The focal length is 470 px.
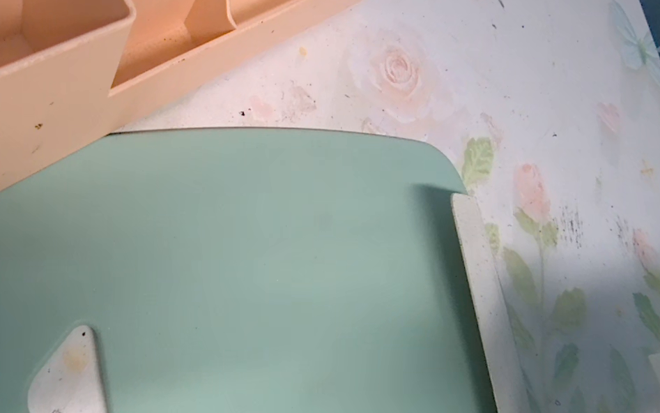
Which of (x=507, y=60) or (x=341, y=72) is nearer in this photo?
(x=341, y=72)

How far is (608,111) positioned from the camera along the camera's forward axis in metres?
0.577

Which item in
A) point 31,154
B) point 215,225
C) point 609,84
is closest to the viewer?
point 31,154

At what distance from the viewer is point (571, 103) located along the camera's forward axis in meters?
0.533

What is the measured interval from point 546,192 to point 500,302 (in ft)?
0.421

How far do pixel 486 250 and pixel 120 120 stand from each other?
0.275 metres

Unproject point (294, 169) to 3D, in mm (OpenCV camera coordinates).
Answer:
(-25, -20, 303)

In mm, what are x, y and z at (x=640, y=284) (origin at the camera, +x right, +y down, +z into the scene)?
(274, 71, 514)

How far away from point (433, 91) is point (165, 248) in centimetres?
26.0

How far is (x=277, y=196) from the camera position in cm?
28.8

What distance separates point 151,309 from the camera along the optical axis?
221mm

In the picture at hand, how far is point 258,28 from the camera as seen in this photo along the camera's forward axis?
0.263 meters

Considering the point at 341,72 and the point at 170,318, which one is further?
the point at 341,72

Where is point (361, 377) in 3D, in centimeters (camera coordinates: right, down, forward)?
(1.6, 9.7, 28.8)

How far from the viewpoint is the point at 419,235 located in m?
0.352

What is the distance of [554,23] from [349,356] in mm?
426

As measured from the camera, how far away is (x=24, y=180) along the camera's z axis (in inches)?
7.89

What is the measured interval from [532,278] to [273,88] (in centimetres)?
25.1

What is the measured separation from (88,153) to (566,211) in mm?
408

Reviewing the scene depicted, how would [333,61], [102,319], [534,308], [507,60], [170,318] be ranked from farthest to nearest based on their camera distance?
[507,60] > [534,308] > [333,61] > [170,318] > [102,319]

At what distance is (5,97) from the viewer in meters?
0.135

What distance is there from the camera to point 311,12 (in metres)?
0.313

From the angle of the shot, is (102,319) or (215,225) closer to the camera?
(102,319)
